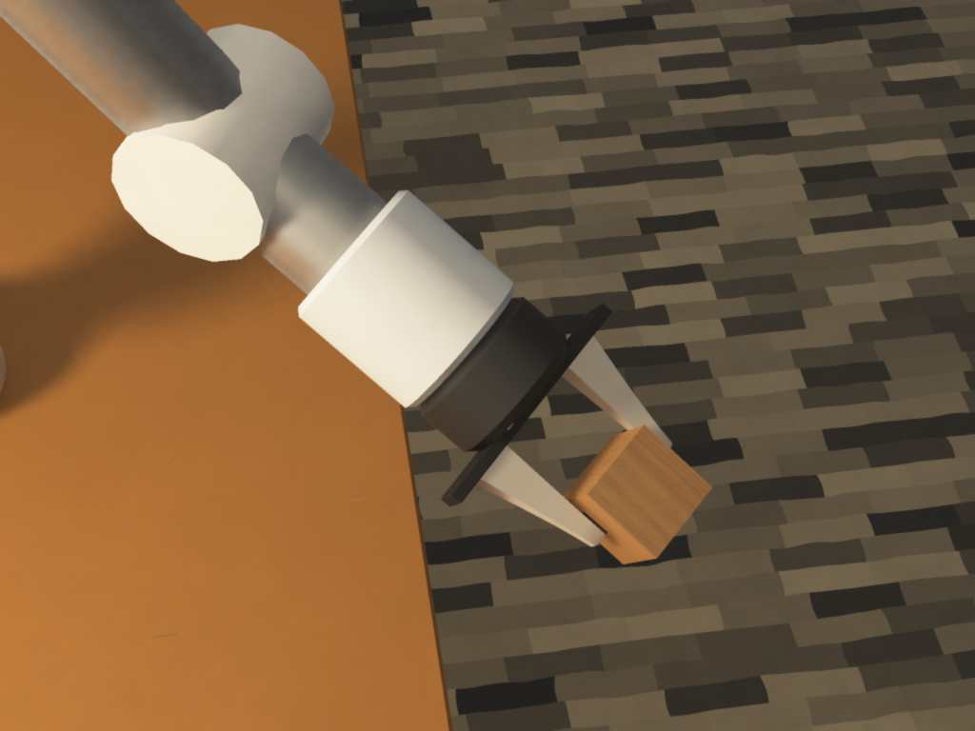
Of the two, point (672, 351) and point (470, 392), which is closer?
point (470, 392)

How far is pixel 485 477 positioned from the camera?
28.90 inches

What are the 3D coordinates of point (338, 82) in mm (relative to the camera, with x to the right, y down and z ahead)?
(-94, -179, 1073)

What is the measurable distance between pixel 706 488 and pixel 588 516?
5.3cm

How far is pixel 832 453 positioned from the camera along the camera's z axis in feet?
6.107

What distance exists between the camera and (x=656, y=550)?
0.736 meters

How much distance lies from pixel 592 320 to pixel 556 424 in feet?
3.693

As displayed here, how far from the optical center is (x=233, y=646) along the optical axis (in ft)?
2.656

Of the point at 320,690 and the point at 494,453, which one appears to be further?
the point at 320,690

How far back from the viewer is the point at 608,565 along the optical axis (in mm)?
1763

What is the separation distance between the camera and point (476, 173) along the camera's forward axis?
2.137 meters

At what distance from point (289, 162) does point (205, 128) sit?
0.041 meters

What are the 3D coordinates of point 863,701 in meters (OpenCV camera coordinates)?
(0.368, 0.329, 1.666)

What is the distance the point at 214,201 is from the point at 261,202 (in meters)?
0.020

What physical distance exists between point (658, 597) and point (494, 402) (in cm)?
105.8

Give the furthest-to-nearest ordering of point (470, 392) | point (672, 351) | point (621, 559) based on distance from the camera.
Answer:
point (672, 351)
point (621, 559)
point (470, 392)

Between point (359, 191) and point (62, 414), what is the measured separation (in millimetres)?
262

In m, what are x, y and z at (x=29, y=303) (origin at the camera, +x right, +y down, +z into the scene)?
(-0.256, -0.035, 0.949)

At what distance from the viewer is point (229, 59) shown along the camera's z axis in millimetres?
716

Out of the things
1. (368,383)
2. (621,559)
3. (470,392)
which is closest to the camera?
(470,392)

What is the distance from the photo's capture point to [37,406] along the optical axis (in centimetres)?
90.1

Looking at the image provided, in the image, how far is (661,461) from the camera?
0.744 m

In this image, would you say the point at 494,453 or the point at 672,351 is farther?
the point at 672,351
